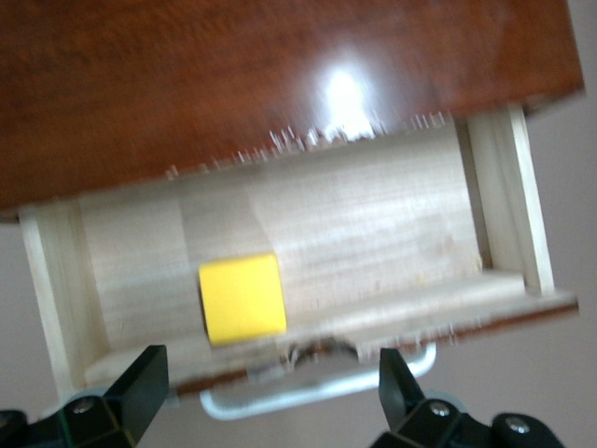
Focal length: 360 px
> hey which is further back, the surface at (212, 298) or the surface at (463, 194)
surface at (463, 194)
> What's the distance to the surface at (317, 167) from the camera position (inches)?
11.0
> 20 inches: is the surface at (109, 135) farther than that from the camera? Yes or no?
no
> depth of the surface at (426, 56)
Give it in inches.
7.8
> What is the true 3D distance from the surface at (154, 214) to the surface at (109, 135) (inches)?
3.6
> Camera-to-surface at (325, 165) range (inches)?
11.0
